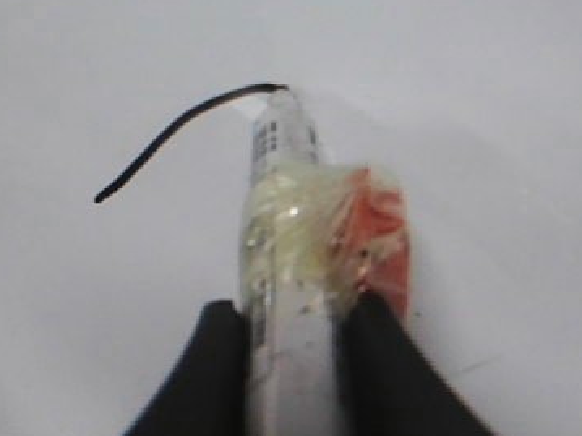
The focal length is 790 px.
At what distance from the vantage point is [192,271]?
20.8 centimetres

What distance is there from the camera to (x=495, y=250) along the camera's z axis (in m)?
0.181

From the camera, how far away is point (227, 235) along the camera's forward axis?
0.668 ft

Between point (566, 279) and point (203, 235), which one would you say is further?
point (203, 235)

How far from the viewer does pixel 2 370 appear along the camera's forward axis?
24.3 centimetres

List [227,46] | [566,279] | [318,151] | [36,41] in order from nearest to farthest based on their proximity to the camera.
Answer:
1. [566,279]
2. [318,151]
3. [227,46]
4. [36,41]

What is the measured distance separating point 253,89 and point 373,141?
3.6 centimetres

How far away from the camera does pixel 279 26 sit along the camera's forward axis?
219 millimetres

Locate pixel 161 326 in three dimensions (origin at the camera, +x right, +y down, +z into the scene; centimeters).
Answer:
(-3.4, 2.8, 21.2)

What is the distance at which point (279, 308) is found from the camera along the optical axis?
107 millimetres

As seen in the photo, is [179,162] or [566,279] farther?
[179,162]

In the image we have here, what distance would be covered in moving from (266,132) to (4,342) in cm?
11.0

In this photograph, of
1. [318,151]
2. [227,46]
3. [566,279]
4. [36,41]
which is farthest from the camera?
[36,41]

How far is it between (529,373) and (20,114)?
0.545 feet

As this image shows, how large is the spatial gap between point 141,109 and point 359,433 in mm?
153

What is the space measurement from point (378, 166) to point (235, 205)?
3.9cm

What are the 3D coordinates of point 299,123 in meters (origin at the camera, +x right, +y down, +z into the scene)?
(0.002, -0.024, 0.198)

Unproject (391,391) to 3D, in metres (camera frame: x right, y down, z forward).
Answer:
(0.011, 0.019, 0.089)

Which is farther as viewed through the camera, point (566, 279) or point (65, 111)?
point (65, 111)

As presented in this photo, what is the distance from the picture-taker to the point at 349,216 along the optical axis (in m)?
0.124

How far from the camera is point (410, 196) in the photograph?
192 millimetres

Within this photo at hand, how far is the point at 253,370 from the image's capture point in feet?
0.326

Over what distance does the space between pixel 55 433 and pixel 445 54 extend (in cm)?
14.9
